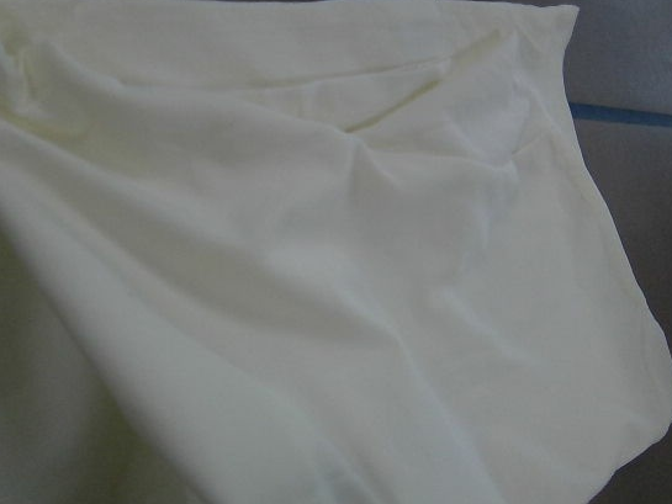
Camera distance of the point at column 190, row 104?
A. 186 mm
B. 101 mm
A
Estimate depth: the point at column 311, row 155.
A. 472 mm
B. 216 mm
B
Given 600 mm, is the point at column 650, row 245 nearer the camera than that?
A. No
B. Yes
B
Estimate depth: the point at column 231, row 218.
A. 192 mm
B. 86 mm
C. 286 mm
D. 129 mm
A
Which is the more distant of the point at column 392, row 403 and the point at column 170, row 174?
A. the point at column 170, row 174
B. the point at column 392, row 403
B
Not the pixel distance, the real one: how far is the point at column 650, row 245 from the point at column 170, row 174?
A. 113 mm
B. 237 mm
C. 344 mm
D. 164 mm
C
